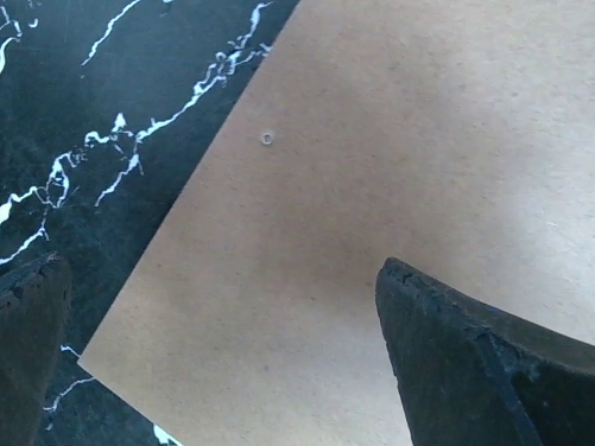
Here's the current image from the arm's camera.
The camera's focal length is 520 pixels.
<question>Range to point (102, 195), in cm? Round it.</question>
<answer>17 centimeters</answer>
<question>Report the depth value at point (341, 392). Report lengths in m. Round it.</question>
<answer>0.18 meters</answer>
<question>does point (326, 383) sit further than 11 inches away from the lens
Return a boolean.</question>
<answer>False</answer>
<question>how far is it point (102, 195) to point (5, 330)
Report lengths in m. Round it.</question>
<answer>0.08 meters</answer>
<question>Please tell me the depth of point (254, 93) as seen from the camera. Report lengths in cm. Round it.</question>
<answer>16 centimeters</answer>
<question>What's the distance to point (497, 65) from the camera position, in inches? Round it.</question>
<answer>6 inches</answer>
